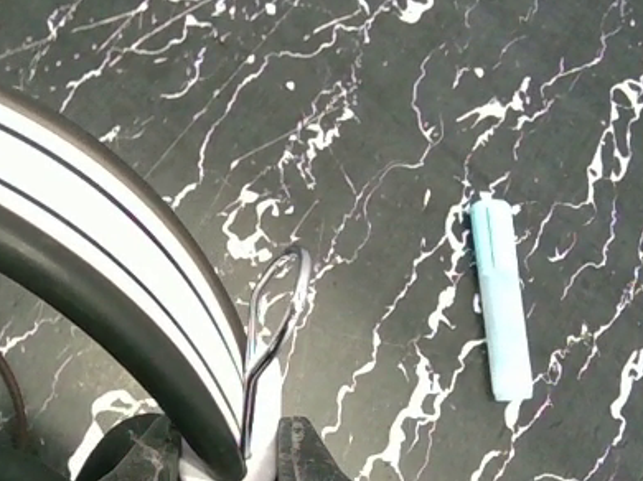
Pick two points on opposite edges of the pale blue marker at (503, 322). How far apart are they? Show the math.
Actual size ≈ 11.7 cm
Edges: (489, 200), (513, 401)
Size in pixels = sqrt((513 - 489)^2 + (401 - 200)^2) = 202 px
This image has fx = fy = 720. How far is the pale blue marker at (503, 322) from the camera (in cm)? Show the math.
Distance from the camera = focal length * actual size / size in pixels = 720 * 11.7 / 202 = 41.7 cm
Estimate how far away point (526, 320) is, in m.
0.426
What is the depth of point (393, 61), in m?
0.432
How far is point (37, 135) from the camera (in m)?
0.107
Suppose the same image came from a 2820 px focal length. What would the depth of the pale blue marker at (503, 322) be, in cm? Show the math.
Distance from the camera = focal length * actual size / size in pixels = 2820 * 11.7 / 202 = 163.3 cm
